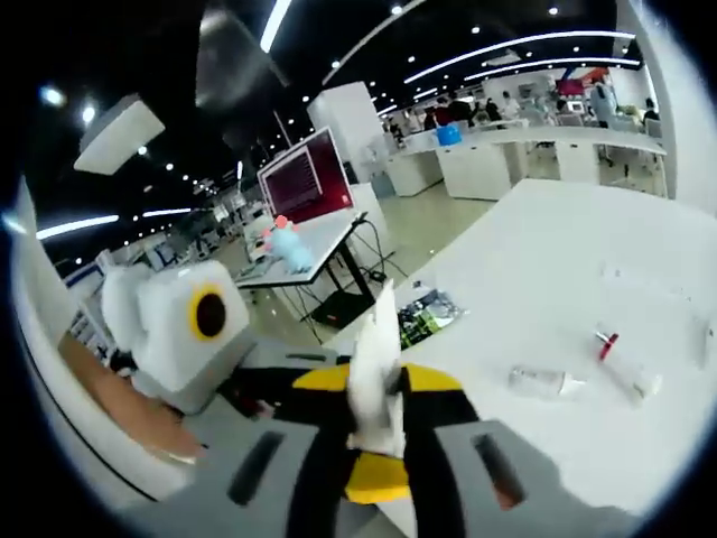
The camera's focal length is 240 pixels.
Query: How much distance separates the camera from the white table @ [538, 258]? In meters, please. Digits only.
Result: 0.46
Query: What is the direct line distance between the white table @ [538, 258] and the green packet @ [424, 317]? In meters, please. Digits only.
Result: 0.31
Query: Need depth of the green packet @ [424, 317] from the camera. In meters, please. Digits only.
Result: 0.46
Query: How far is pixel [232, 421] away from pixel [287, 322]? In meters, please. Digits only.
Result: 2.17
Query: Depth comparison between pixel [232, 421] and pixel [373, 235]: which is farther?
Result: pixel [373, 235]
Query: depth of pixel [384, 191] relative to pixel [388, 249], how much more
In meters, please. Digits only.
Result: 1.98
Query: Tell me how far into the scene pixel [287, 322] sits, measured from the camera. In meters, please. Digits only.
Result: 2.06
Query: Which is closer to where the photo was taken from, pixel [343, 312] or pixel [436, 138]?
Result: pixel [343, 312]
